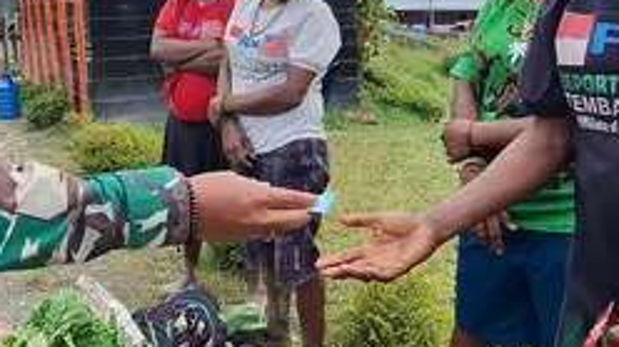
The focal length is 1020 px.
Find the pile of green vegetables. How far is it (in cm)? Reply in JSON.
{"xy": [63, 340], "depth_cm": 287.9}
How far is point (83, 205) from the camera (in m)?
1.099
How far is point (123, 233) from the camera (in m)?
1.124
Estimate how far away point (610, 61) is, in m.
1.274
